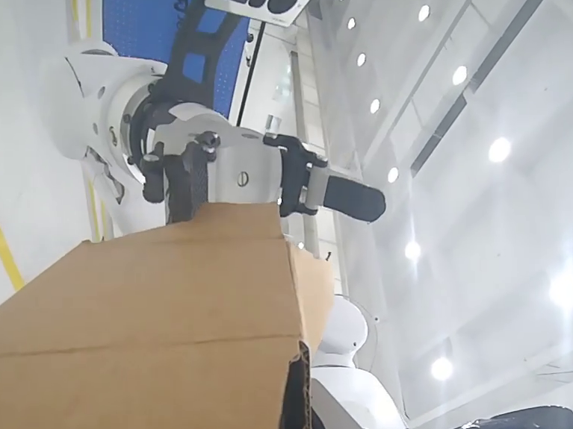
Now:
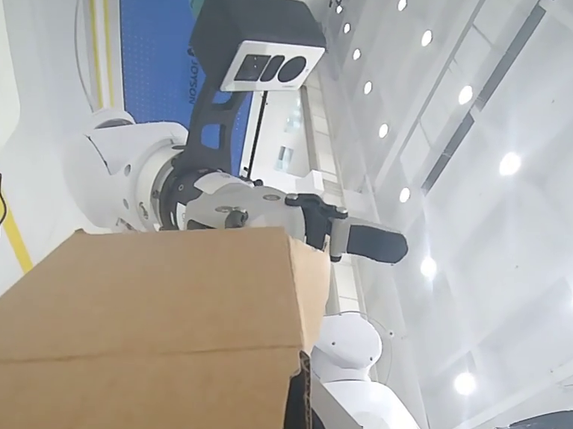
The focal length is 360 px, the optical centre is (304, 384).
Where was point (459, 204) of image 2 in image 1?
[446, 188]
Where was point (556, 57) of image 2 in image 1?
[552, 44]
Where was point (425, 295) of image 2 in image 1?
[408, 279]
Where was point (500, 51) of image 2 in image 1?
[497, 32]
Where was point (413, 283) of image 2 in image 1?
[397, 266]
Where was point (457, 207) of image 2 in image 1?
[445, 191]
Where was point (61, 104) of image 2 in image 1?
[34, 55]
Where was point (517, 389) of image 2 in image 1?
[492, 377]
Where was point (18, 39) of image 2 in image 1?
out of view
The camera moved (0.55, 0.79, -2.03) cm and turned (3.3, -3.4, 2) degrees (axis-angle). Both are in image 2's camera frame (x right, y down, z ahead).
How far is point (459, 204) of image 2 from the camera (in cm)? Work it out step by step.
In image 1: (446, 188)
Lens distortion: small
Without the rotation = (446, 188) rotated by (-3.3, 3.4, -2) degrees = (460, 205)
Parallax in x = 460 - 459 = 1 px, too small to triangulate
Estimated depth ≈ 483.8 cm
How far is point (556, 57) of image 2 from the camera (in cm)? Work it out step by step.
In image 1: (552, 44)
Lens distortion: too large to triangulate
Estimated depth ≈ 369.5 cm
